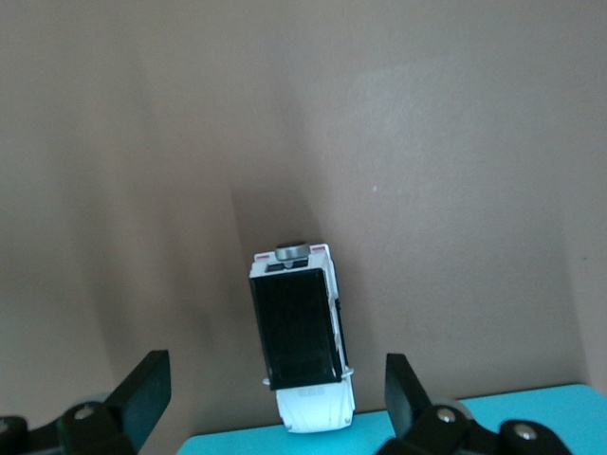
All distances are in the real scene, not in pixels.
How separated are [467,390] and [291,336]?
14.3cm

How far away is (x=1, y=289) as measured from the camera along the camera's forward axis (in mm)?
275

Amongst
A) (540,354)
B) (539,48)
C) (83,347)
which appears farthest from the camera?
(83,347)

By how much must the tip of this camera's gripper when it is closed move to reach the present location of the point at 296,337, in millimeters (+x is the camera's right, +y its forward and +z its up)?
(5, 52, -4)

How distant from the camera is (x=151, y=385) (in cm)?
13.1

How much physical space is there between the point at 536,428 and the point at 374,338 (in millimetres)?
169

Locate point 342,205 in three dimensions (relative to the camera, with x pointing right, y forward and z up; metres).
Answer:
(0.025, 0.252, 0.016)

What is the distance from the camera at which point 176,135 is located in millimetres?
253

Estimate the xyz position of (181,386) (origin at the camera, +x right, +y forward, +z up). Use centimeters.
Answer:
(-9.4, 27.6, -11.9)

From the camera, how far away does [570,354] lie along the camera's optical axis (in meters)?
0.26

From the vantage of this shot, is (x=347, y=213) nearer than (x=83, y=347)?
Yes

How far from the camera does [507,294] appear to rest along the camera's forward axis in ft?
0.83

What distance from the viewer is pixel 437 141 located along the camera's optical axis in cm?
24.3

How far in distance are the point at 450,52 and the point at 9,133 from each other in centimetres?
31.0

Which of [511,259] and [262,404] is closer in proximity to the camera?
[511,259]

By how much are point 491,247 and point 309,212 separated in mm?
127

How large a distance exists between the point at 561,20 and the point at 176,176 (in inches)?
10.64

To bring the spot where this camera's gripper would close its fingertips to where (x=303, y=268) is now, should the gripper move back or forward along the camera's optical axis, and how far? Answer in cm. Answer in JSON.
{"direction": "forward", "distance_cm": 4.6}

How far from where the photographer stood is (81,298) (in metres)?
0.27

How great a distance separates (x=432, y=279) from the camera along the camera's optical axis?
10.01 inches

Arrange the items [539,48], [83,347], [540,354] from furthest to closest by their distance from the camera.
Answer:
[83,347]
[540,354]
[539,48]

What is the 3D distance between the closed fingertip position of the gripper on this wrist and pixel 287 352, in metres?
0.06

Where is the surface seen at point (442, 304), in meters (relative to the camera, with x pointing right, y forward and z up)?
(0.096, 0.256, -0.053)

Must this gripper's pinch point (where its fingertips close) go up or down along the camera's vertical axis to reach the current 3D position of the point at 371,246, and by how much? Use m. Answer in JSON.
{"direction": "up", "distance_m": 0.047}

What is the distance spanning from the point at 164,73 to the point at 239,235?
0.12 metres

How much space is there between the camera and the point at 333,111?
24.5cm

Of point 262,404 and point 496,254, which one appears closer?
point 496,254
